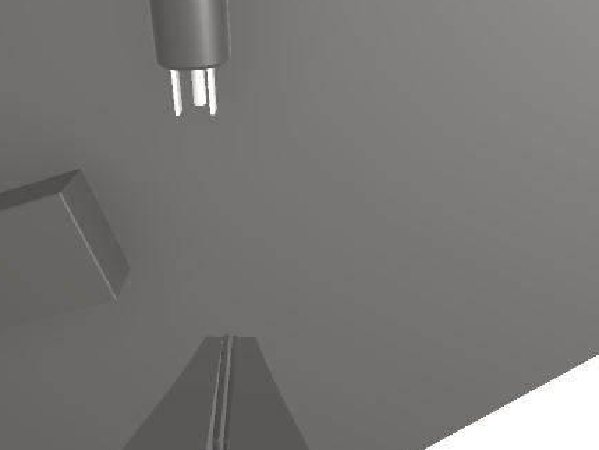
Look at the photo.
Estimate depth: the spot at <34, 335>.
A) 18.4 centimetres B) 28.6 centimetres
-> B)
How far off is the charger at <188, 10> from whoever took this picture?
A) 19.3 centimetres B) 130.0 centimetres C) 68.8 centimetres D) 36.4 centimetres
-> A)
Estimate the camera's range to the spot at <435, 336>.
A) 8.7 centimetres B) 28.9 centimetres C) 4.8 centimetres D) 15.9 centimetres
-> B)
